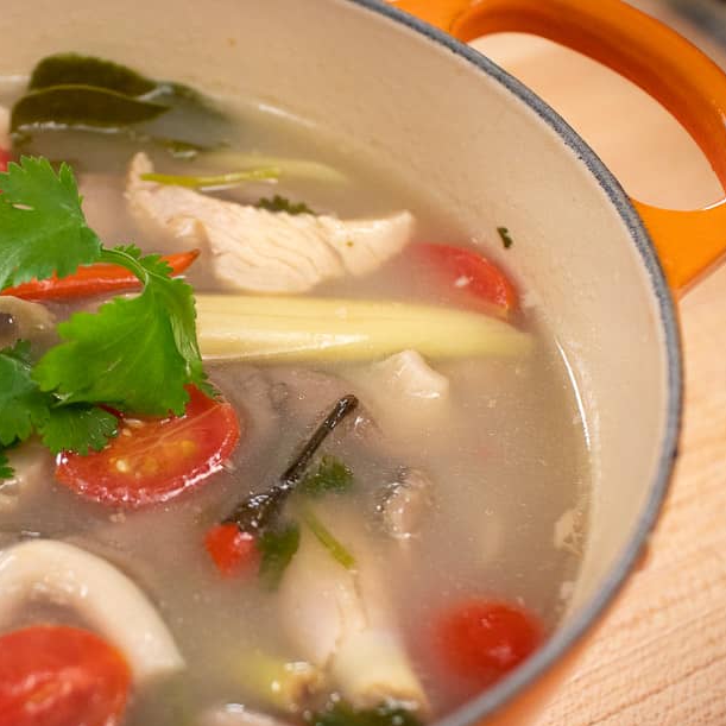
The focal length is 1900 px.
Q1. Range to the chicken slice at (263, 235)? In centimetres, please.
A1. 34.4

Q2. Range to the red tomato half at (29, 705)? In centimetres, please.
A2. 26.5

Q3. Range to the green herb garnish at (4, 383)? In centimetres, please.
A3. 29.5

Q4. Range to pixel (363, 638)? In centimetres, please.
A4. 27.9

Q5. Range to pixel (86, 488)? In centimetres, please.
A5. 29.8

